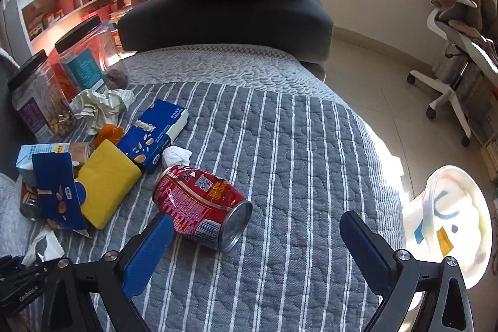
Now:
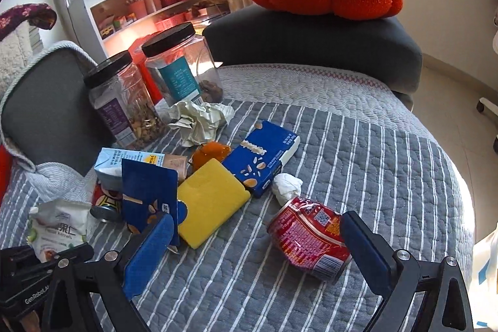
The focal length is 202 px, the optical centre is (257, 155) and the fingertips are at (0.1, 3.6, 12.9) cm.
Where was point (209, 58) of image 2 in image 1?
[113, 47]
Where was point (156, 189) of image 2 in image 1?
[58, 175]
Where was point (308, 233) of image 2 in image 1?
[189, 200]
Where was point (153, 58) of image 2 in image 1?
[64, 53]
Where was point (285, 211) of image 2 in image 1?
[163, 179]
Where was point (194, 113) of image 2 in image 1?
[95, 100]
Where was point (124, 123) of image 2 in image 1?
[41, 121]
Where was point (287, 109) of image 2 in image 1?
[182, 87]
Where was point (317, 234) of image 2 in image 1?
[198, 199]
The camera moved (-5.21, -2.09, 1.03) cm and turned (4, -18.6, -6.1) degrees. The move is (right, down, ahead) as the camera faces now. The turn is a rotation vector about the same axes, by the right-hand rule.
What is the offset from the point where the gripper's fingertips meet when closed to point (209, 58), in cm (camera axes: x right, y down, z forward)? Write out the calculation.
In image 1: (113, 47)
Lens distortion: too large to triangulate
Estimated depth ≈ 29.3 cm
Right of the camera ≈ -7.8 cm
Down from the camera ≈ -15.7 cm
From the fingertips = (right, down, depth) − fingertips = (-7.8, -15.7, 29.3) − (0.1, 3.6, 12.9) = (-7.9, -19.3, 16.4) cm
Would the fingertips close on that exact spot? no
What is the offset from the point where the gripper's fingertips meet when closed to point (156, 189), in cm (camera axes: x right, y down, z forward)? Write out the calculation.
In image 1: (58, 175)
Lens distortion: too large to triangulate
Estimated depth ≈ 16.9 cm
Right of the camera ≈ -9.4 cm
Down from the camera ≈ 3.2 cm
From the fingertips = (right, down, depth) − fingertips = (-9.4, 3.2, 16.9) − (0.1, 3.6, 12.9) = (-9.5, -0.4, 4.0) cm
Would the fingertips close on that exact spot? no
